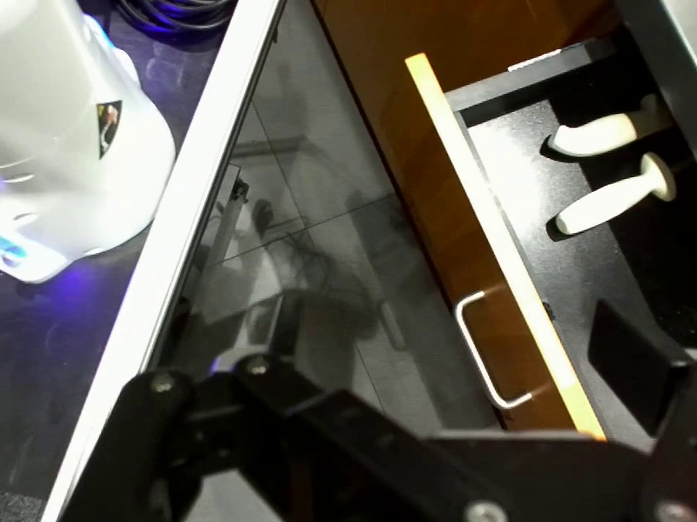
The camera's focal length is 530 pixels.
Prompt: Give a pixel on the floor, and its distance along the optical axis in centimeters.
Response: <338, 182>, 130.1 centimeters

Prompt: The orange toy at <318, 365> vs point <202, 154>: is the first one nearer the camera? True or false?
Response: I don't see any orange toy in this image.

Prompt: Is point <618, 122> nearer the camera than point <186, 356> is? True or false?
Response: true

Prompt: Can you estimate how far point <337, 162> is from point <377, 188>? In centimeters, please.
Response: About 11.6 centimeters, straight-line.

